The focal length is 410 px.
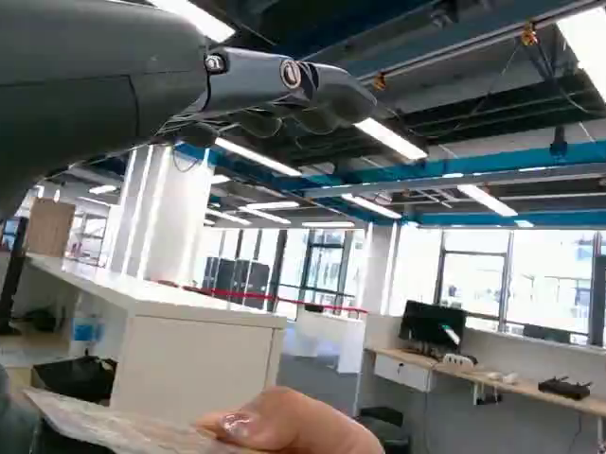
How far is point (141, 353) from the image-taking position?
0.396 meters

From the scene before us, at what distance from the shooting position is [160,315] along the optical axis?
40.9 cm

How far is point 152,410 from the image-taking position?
15.80 inches

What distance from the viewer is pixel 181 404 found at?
0.421 m

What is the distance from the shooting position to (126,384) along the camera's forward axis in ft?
1.263

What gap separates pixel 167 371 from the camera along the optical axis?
0.412 m
